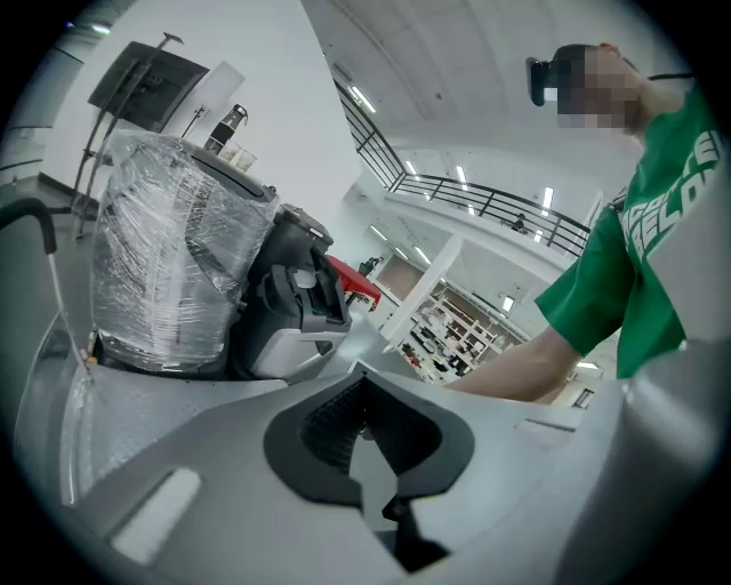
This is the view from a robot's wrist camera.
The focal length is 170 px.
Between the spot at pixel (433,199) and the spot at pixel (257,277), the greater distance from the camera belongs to the spot at pixel (433,199).
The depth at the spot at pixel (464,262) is 4.5 m.
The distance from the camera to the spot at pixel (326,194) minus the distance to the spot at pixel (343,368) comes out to 0.3 m.
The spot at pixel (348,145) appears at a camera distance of 1.8 m.
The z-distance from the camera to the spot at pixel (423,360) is 3.2 m.
